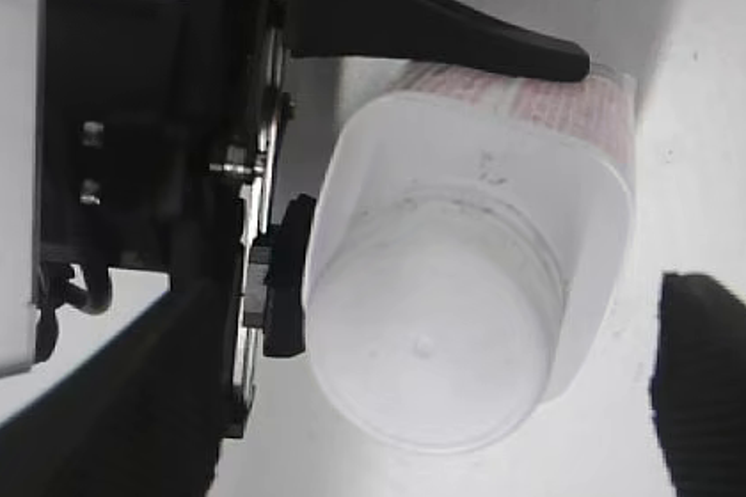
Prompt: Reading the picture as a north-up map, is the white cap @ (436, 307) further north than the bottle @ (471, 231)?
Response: no

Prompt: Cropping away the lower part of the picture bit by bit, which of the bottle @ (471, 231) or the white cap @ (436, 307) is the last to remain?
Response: the bottle

